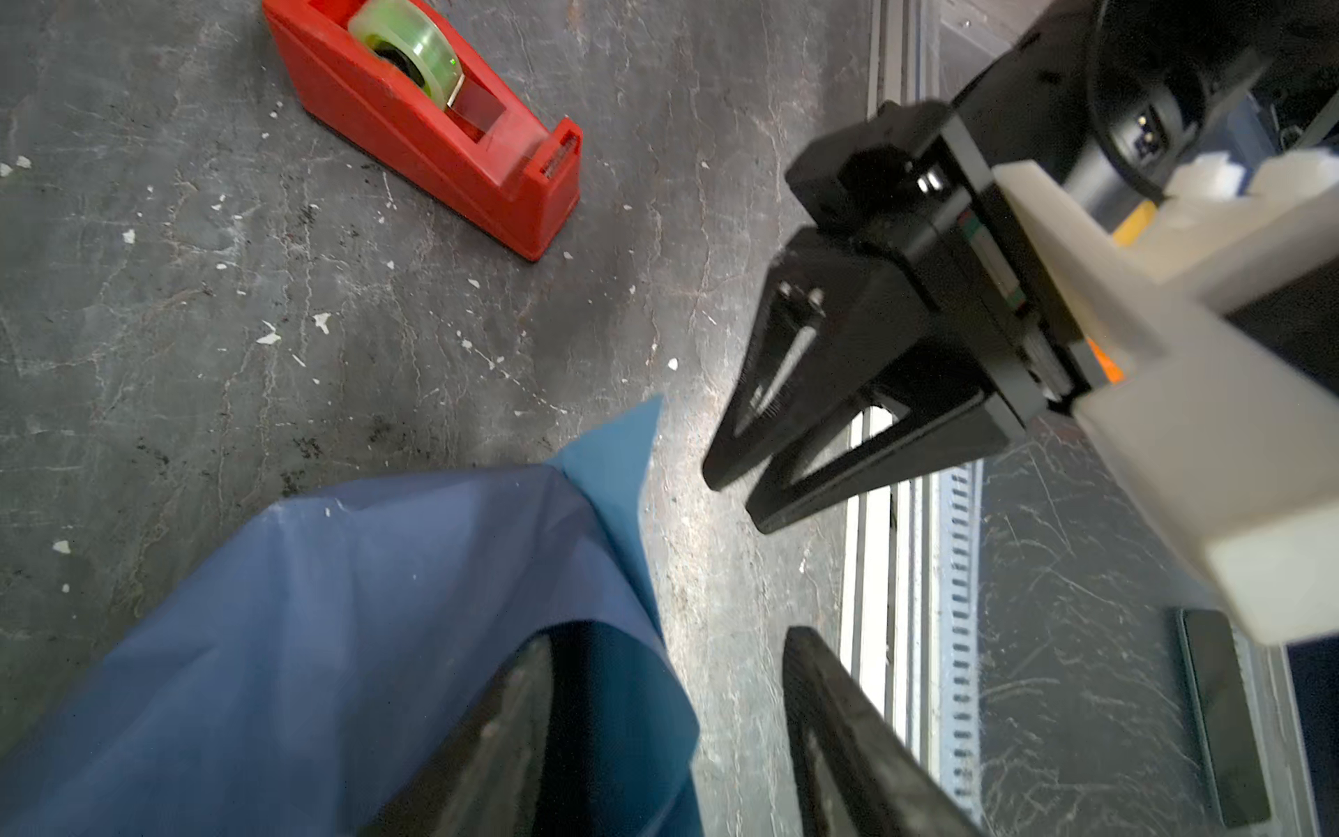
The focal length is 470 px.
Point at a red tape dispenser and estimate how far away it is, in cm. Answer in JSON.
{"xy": [388, 74], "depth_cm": 22.7}
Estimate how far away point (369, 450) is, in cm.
24.8
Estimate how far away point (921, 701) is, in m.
0.334
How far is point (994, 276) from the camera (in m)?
0.119
